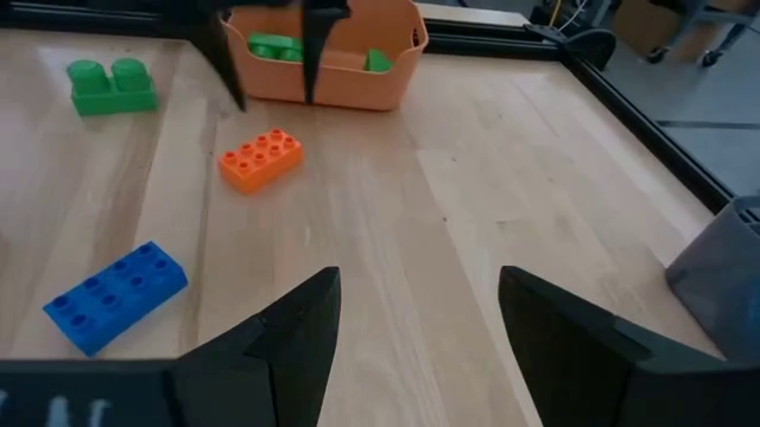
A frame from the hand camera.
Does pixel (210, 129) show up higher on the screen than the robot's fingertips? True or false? True.
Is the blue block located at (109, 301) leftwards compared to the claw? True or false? True.
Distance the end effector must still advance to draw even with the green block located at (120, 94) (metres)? 0.262 metres.
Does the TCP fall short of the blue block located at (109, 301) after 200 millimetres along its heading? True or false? False.
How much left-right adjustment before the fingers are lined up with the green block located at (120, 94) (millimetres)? 245 millimetres to the left.
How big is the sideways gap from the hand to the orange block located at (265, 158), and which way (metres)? 0.106 metres to the left.
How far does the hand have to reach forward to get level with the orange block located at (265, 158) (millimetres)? 211 millimetres.
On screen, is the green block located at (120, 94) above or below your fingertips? Above.
